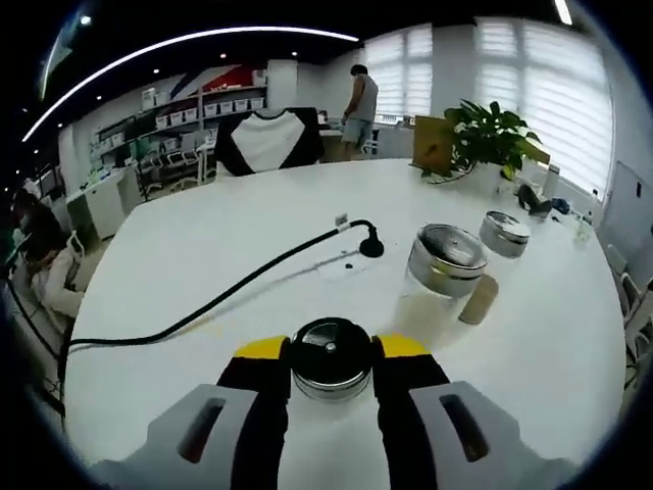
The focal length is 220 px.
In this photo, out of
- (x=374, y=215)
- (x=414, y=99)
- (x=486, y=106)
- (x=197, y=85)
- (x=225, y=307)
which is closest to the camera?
(x=225, y=307)

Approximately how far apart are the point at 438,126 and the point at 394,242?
0.678m

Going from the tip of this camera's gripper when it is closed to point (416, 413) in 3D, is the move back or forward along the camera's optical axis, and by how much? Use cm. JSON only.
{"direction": "back", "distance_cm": 8.0}

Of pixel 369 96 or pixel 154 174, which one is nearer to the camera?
pixel 369 96

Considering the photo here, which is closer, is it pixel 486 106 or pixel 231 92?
pixel 486 106

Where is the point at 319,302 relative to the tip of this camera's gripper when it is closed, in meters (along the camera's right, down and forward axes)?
(-0.013, 0.018, 0.116)

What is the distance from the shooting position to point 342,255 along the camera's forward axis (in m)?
0.315

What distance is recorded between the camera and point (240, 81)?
3247mm

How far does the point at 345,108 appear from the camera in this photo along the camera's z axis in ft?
12.489

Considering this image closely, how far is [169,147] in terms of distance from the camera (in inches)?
123.44

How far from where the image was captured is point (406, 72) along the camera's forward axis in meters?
2.275

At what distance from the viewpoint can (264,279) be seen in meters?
0.270

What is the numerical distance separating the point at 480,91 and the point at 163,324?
2864 millimetres

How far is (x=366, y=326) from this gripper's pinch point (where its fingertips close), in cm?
10.3

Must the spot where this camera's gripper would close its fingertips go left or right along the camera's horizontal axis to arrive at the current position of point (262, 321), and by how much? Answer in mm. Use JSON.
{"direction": "left", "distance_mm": 74}

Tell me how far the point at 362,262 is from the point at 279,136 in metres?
0.738

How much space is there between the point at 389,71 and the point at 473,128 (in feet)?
10.089

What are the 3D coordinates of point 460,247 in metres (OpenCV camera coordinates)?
(0.083, 0.003, 0.123)

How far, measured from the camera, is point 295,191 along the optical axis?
0.557 m

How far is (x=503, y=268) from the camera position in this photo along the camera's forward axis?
160 millimetres

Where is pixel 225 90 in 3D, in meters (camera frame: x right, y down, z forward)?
(-2.191, -3.096, 3.138)

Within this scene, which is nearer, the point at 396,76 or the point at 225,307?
the point at 225,307

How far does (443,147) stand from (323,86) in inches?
189.59

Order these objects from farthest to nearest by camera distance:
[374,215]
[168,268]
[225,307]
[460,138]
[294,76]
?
[294,76]
[460,138]
[374,215]
[168,268]
[225,307]

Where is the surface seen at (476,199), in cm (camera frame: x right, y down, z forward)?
(47.7, -14.4, 59.1)

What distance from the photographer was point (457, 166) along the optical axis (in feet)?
2.500

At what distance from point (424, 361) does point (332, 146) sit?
11.069ft
